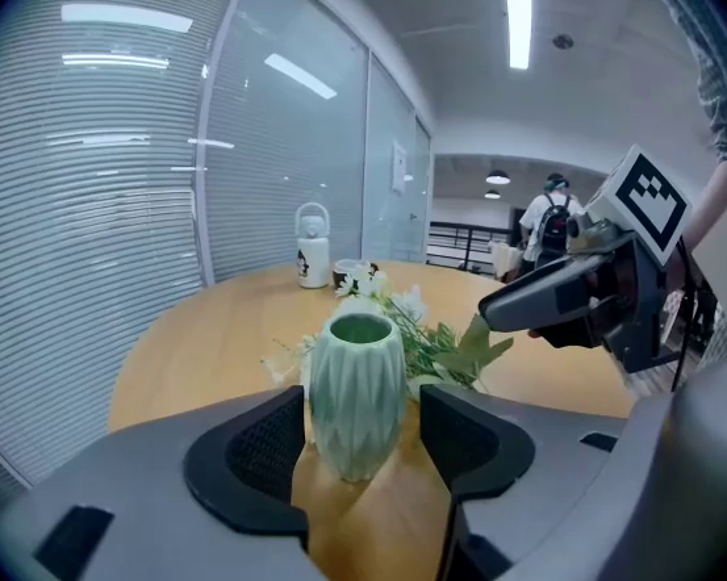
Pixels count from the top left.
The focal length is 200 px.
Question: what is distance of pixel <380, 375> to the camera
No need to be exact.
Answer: 0.07 meters

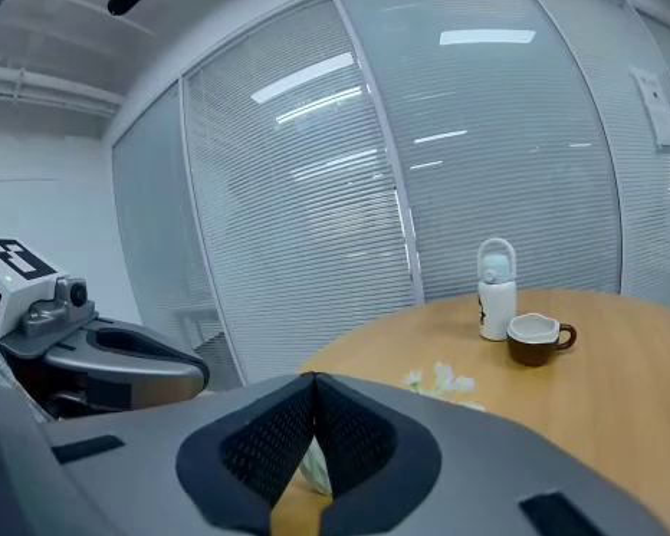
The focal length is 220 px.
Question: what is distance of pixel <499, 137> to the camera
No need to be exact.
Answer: 0.68 meters

